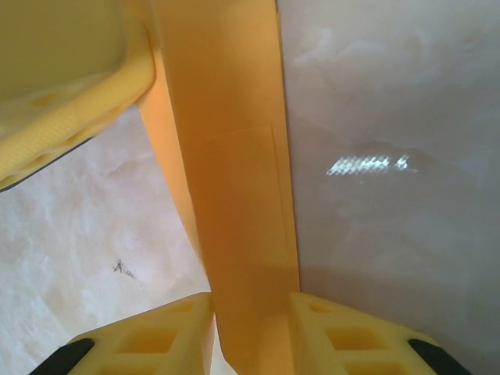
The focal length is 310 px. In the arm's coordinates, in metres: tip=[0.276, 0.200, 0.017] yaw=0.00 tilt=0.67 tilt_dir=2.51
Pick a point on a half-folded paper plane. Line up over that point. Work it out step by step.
Half-folded paper plane: pixel (235, 196)
Where the gripper would land: (252, 306)
Error right in the image ≈ 0.000 m
Error up in the image ≈ 0.035 m
Image right, in the arm's axes = (cos(yaw), sin(yaw)) = (cos(0.00), sin(0.00)) = (1.000, 0.000)
Image up, in the arm's axes = (-sin(yaw), cos(yaw)) = (0.000, 1.000)
Move = error right * image right + error up * image up = 0.000 * (1.000, 0.000) + 0.035 * (0.000, 1.000) = (0.000, 0.035) m
New position = tip + move = (0.276, 0.200) + (0.000, 0.035) = (0.276, 0.235) m
Distance to move = sqrt(0.000^2 + 0.035^2) = 0.035 m
Lined up before moving (within 0.02 m)? 0.035 >= 0.02, so no
